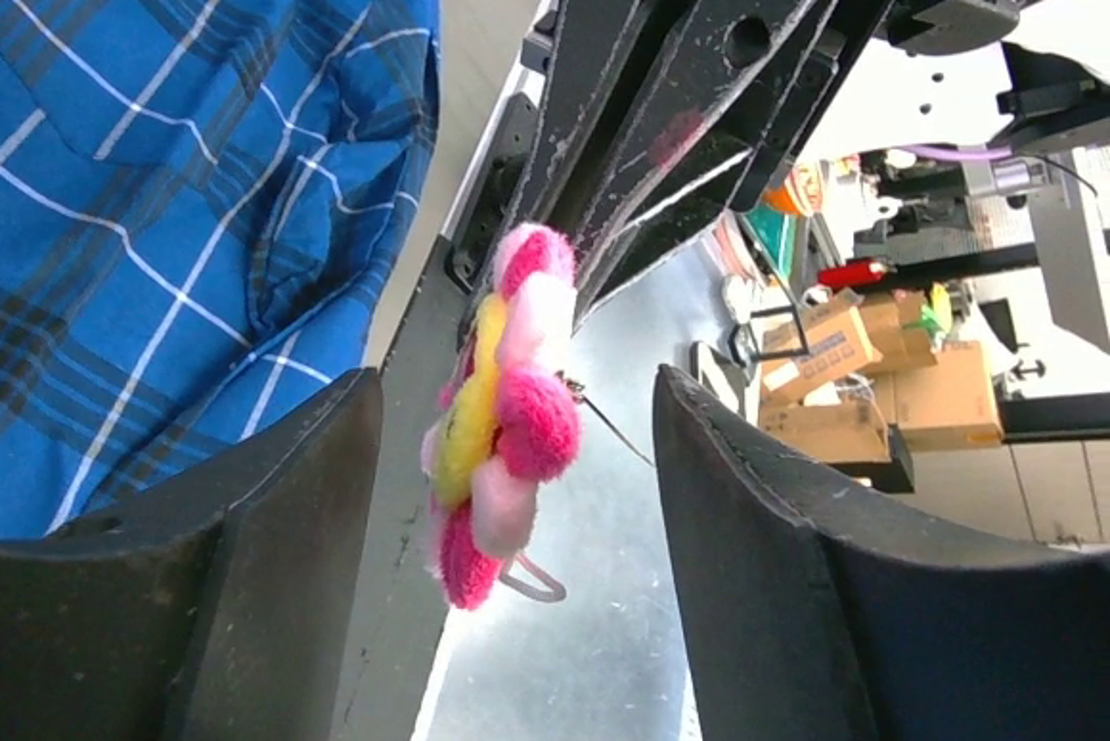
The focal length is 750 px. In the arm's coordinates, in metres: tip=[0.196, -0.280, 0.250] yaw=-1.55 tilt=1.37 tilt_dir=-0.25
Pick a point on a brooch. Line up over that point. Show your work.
Brooch: pixel (502, 383)
Going straight down, the gripper lands at: (32, 471)
Offset right in the picture ≈ -0.028 m (as if seen from straight overhead; perspective puts the point's pixel right of the landing spot)
Offset up in the picture ≈ -0.008 m (as if seen from straight overhead; perspective puts the point's pixel above the landing spot)
Picture right, in the arm's axes = (cos(yaw), sin(yaw)) = (cos(-1.55), sin(-1.55)) = (0.021, -1.000)
Picture up, in the arm's axes = (-sin(yaw), cos(yaw)) = (1.000, 0.021)
Move = offset right * picture right + offset up * picture up = -0.028 * (0.021, -1.000) + (-0.008) * (1.000, 0.021) = (-0.009, 0.028) m
Goal = tip + move = (0.196, -0.280) + (-0.009, 0.028) = (0.187, -0.252) m
Distance to move = sqrt((-0.009)^2 + 0.028^2) = 0.029 m
Lined up before the move (within 0.02 m)? 0.029 >= 0.02, so no
